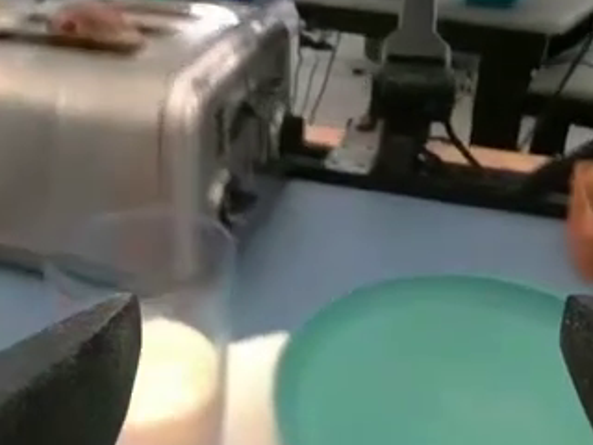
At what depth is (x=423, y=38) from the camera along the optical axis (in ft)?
2.095

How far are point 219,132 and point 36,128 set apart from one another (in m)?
0.135

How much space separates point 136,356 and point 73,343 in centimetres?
2.3

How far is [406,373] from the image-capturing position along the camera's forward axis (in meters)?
0.426

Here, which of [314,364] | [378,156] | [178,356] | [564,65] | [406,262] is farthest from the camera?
[564,65]

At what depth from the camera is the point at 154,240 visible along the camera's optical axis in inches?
12.42

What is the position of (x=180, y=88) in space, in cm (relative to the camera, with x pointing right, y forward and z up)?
(-8.2, 42.5, 9.5)

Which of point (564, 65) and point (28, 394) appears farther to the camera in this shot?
point (564, 65)

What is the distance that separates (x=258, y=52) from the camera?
0.526 metres

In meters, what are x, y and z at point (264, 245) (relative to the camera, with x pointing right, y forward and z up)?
(-0.032, 0.591, -0.023)

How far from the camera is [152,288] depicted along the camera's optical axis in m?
0.318

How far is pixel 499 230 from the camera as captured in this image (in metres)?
0.645

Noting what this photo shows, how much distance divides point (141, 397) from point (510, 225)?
488mm

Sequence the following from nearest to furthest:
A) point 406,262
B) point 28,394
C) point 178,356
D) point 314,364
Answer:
1. point 28,394
2. point 178,356
3. point 314,364
4. point 406,262

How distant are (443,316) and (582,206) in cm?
19.8

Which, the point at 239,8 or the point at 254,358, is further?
the point at 239,8

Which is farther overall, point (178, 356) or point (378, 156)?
point (378, 156)

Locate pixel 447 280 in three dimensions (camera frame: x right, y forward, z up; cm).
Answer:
(12.1, 48.1, -4.7)

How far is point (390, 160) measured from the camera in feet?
2.280

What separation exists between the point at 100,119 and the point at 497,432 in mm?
343

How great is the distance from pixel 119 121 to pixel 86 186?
0.063m

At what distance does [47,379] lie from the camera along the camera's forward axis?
0.240ft

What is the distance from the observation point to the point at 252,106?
533 mm
